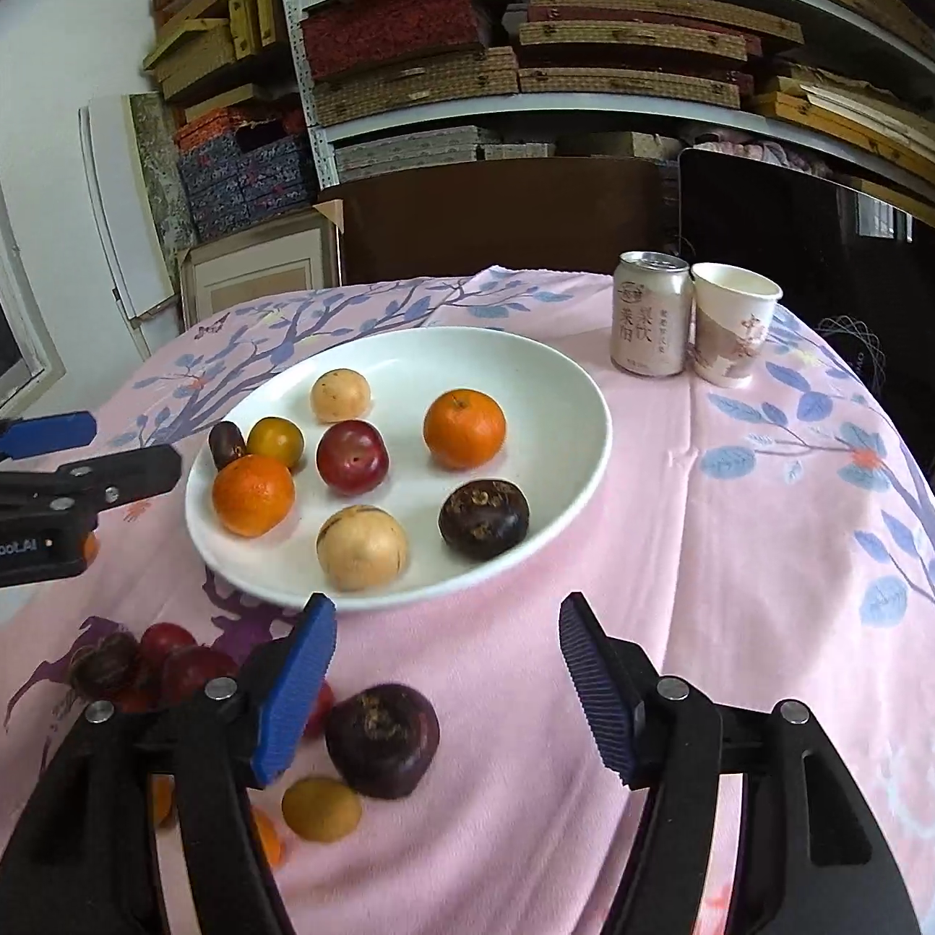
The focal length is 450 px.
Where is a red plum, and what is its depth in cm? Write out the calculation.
Position in the image: (352, 456)
Opposite edges: (338, 421), (364, 493)
Apparent size = √((364 − 338)² + (493 − 421)²) = 77 px
Actual size ≈ 4.1 cm
Depth = focal length × actual size / apparent size = 450 × 4.1 / 77 = 24.0 cm
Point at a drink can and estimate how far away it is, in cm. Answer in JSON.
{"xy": [649, 313], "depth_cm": 28.2}
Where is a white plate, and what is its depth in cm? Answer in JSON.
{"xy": [577, 399], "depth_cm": 25.9}
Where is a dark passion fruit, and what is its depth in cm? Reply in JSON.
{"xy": [381, 740], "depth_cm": 13.9}
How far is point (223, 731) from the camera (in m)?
0.062
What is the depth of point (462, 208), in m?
0.947
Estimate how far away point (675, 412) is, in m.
0.279
